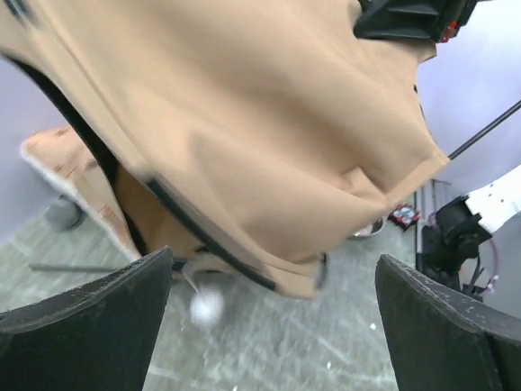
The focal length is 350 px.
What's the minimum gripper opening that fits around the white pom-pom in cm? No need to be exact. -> around 5 cm
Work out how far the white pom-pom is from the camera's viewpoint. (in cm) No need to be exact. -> around 56 cm
